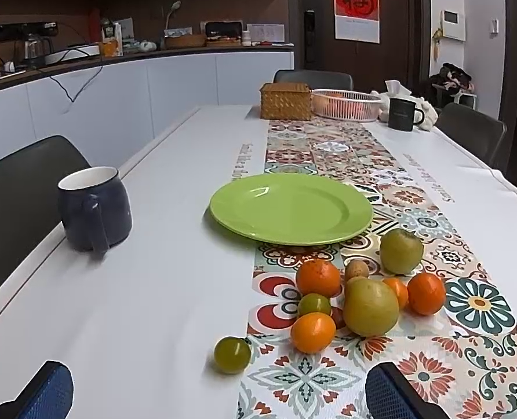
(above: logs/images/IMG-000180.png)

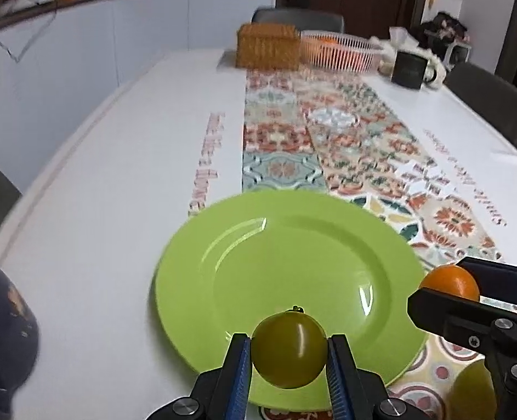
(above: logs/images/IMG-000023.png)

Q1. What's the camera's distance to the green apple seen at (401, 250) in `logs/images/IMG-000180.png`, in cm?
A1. It's 34.8 cm away.

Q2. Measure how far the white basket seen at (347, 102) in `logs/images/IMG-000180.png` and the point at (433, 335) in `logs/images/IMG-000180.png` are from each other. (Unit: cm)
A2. Close to 93.3 cm.

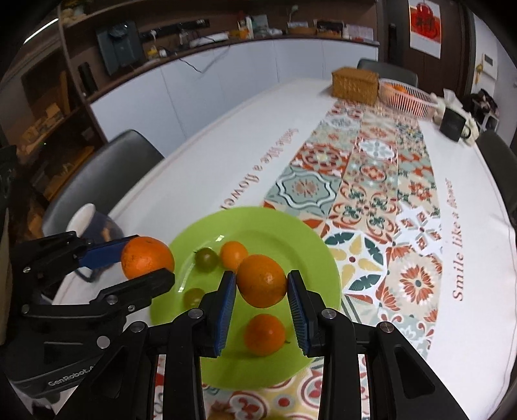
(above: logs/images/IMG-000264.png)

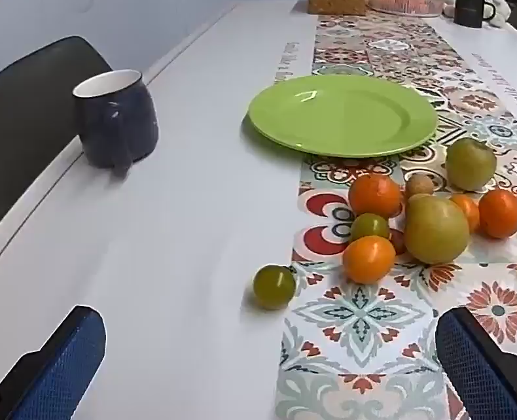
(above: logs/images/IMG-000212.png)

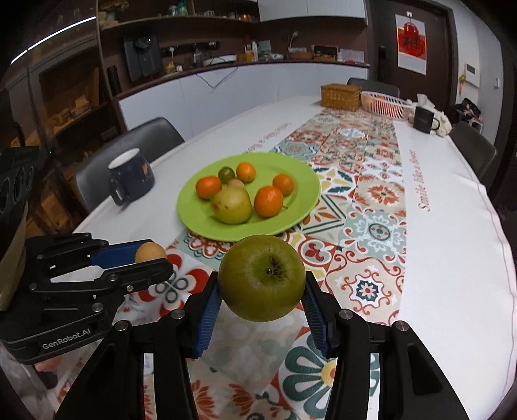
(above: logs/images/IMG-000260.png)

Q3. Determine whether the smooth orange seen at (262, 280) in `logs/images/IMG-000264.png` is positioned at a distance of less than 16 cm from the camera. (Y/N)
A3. Y

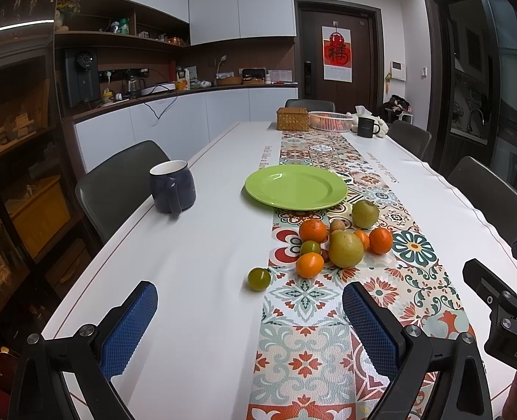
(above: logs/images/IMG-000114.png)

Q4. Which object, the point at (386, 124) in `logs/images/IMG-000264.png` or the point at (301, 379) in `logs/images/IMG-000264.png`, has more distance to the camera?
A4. It's the point at (386, 124) in `logs/images/IMG-000264.png`.

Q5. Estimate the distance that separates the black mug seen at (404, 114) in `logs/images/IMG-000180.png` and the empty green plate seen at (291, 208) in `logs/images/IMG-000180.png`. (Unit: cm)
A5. It's about 74.2 cm.

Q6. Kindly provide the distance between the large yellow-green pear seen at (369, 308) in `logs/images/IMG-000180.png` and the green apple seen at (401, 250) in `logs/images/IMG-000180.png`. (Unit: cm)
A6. Around 10.6 cm, point to point.

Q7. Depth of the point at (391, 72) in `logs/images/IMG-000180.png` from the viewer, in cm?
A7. Roughly 239.7 cm.

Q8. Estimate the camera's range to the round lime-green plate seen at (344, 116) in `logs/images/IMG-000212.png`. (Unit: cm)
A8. It's 46.2 cm away.

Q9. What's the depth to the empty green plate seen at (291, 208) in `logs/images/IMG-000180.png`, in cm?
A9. Roughly 50.0 cm.

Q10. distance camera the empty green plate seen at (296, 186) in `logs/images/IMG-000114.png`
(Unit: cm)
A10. Estimated at 49.3 cm.

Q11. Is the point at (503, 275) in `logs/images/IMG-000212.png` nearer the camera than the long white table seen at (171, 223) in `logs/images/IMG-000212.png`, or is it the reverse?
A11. The point at (503, 275) in `logs/images/IMG-000212.png`.

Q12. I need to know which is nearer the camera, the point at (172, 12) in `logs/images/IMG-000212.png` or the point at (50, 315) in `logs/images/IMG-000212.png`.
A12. I'd say the point at (50, 315) in `logs/images/IMG-000212.png`.

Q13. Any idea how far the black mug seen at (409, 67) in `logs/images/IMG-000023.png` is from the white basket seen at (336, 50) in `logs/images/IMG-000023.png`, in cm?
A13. 19.2 cm or so.

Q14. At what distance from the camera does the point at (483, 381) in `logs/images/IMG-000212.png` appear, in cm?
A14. About 7.7 cm from the camera.

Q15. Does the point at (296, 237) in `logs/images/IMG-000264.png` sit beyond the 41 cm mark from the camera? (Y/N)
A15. N

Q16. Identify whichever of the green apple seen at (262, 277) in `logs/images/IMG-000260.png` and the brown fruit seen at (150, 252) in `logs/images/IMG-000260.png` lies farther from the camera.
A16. The brown fruit, it's more distant.

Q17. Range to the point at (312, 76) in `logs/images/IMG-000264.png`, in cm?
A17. Depth: 134.6 cm.

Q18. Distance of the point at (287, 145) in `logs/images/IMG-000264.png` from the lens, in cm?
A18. Looks like 38.7 cm.

